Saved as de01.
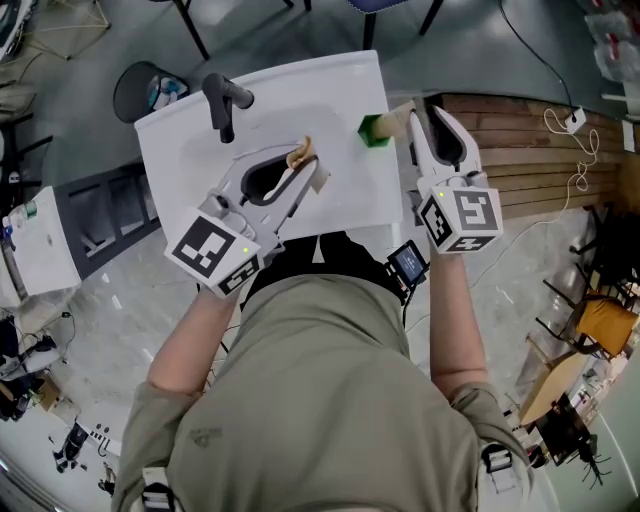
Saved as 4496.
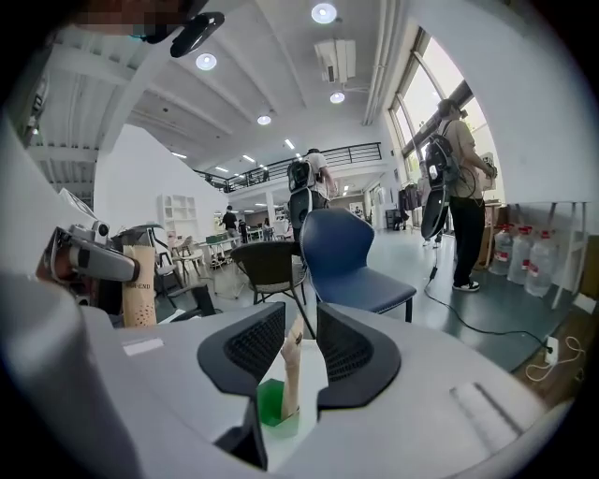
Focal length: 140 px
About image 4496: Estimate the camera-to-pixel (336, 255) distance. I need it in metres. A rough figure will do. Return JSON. {"answer_m": 0.8}
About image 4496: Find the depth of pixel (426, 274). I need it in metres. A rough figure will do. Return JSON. {"answer_m": 1.3}
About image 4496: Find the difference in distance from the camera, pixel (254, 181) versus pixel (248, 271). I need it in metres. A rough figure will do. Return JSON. {"answer_m": 6.0}
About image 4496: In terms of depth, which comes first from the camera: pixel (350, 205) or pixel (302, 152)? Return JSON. {"answer": "pixel (302, 152)"}
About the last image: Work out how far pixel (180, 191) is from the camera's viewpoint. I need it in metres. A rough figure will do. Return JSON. {"answer_m": 2.9}
